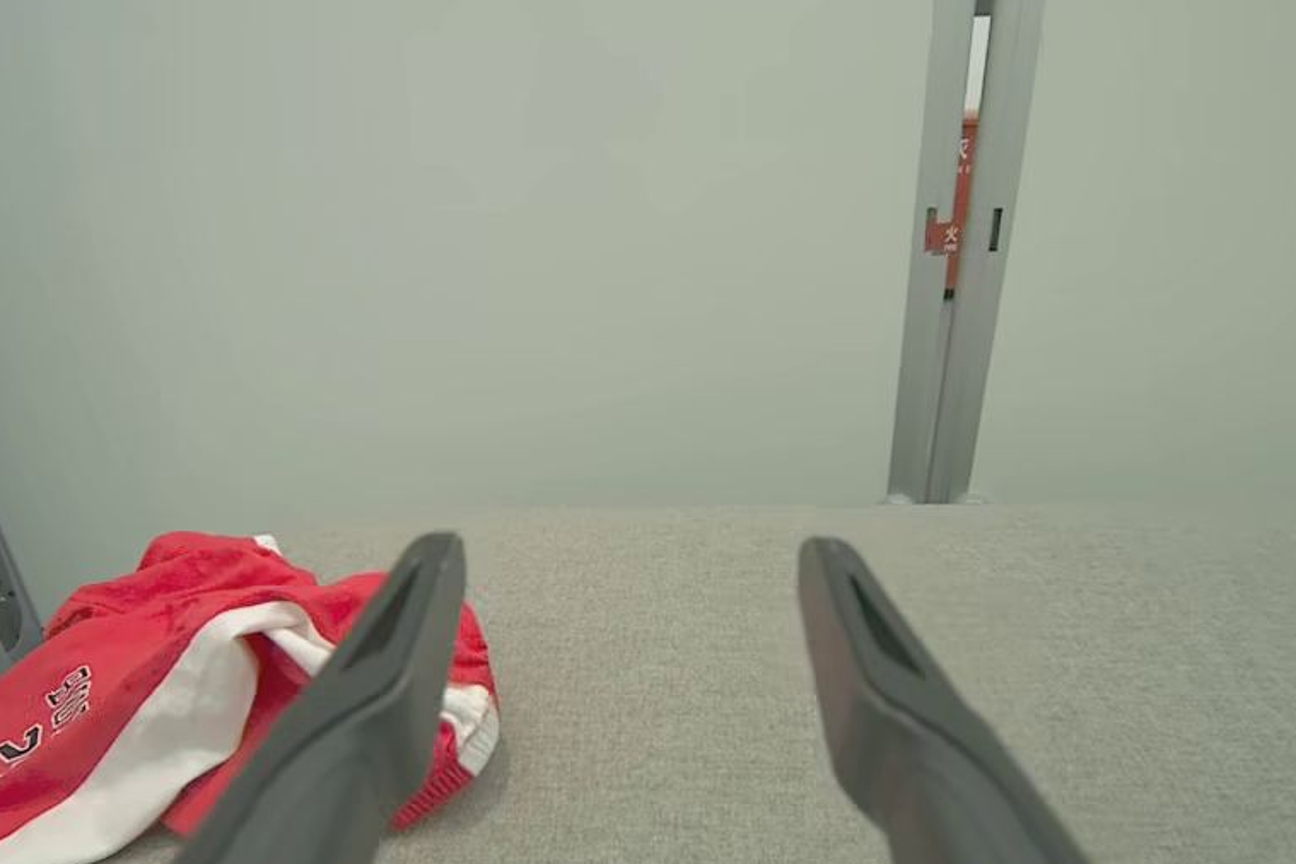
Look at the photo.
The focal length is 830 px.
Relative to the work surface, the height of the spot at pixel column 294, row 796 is 17.4 cm.
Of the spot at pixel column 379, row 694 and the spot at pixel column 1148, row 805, the spot at pixel column 379, row 694 is higher.
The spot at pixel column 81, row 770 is 2.0 cm above the work surface.
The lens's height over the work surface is 22.5 cm.
